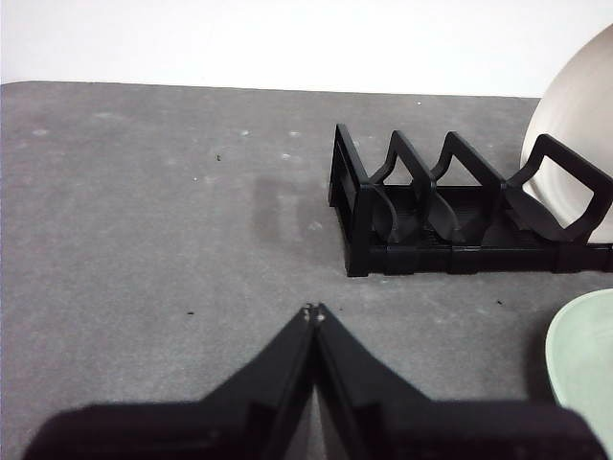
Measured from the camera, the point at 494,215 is 12.6 in away.
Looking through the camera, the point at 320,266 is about 13.3 in away.
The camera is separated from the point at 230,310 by 11.5 in.
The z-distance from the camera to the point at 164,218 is 14.9 in.
